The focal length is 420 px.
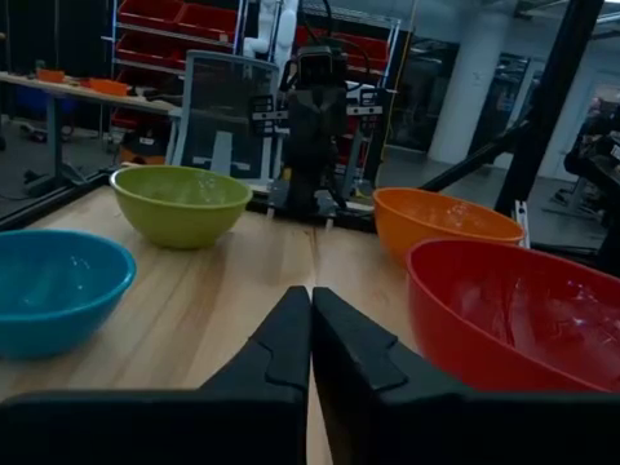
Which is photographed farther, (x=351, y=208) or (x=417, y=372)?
(x=351, y=208)

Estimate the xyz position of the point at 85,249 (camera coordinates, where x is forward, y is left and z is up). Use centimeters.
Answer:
(38.7, 21.6, -1.7)

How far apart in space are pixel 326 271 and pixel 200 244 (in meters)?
0.18

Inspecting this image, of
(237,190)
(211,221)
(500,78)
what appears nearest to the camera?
(211,221)

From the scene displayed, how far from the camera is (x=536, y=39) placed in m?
5.35

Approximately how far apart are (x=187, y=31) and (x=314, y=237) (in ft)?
10.91

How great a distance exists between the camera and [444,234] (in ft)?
1.77

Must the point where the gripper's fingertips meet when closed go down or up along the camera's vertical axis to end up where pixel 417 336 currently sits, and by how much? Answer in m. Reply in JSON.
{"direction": "down", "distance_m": 0.066}

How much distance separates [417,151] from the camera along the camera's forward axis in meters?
5.87

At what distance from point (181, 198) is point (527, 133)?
591 mm

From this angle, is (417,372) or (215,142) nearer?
(417,372)

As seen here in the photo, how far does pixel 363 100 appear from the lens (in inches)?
23.07

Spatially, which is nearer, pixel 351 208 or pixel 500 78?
pixel 351 208

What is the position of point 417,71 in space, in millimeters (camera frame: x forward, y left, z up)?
(5434, -1358, 2044)

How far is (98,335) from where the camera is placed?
36.4 cm

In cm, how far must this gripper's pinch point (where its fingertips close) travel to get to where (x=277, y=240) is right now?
55.7

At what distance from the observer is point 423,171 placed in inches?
206.15

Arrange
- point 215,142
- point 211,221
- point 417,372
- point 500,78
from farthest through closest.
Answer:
point 500,78
point 215,142
point 211,221
point 417,372

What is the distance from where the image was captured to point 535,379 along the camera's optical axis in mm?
272

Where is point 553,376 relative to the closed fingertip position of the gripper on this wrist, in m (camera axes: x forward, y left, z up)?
(0.156, -0.147, -0.069)

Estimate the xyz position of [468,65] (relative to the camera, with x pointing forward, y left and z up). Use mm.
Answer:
(5386, -1968, 2094)

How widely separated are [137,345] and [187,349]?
0.147 ft

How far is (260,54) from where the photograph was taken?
246.8 cm

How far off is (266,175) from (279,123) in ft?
5.58

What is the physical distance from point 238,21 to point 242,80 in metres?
1.57

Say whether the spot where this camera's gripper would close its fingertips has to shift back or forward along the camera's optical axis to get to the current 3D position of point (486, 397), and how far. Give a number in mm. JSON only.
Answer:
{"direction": "back", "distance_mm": 72}

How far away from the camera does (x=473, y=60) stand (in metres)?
5.36
